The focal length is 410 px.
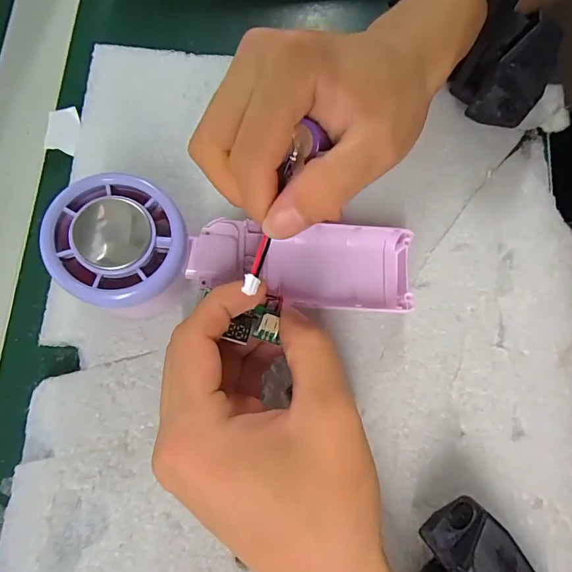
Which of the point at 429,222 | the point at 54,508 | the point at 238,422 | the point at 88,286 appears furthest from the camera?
the point at 429,222

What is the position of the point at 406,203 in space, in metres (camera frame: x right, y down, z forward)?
(0.068, -0.046, 0.230)

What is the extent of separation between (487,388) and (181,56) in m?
0.252

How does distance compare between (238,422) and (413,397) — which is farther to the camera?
(413,397)

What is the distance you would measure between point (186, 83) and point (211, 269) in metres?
0.124

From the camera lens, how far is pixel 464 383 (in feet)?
0.683

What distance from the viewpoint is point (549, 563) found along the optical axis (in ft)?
0.624

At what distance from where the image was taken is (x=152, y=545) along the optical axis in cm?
19.1

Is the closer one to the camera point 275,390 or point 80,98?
point 275,390

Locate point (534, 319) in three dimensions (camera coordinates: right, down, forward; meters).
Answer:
(0.131, 0.018, 0.215)

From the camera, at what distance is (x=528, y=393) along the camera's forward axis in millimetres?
208

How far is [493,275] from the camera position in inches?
8.67

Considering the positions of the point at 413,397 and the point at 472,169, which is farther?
the point at 472,169

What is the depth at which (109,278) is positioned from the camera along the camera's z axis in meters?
0.163

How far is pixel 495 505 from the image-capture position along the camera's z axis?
0.195 metres

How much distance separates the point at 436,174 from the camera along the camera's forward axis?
0.768ft

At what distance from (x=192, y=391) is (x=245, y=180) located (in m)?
0.080

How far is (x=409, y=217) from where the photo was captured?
22.9 cm

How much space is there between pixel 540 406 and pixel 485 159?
0.456ft

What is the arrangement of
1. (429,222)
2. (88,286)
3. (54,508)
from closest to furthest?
(88,286)
(54,508)
(429,222)

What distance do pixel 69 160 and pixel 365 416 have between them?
217 mm

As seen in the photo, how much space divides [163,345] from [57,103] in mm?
162

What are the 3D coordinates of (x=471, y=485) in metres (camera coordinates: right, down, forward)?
(0.090, 0.097, 0.198)
